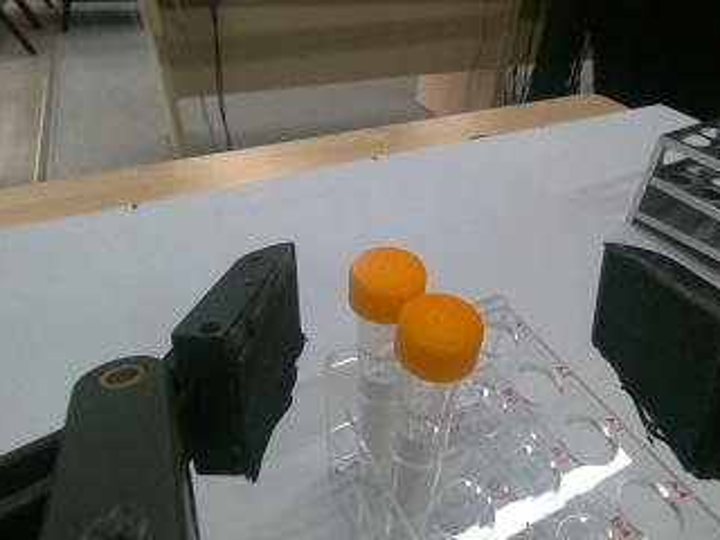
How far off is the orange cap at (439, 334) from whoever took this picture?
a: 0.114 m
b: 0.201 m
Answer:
a: 0.114 m
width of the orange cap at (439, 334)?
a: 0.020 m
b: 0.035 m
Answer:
a: 0.020 m
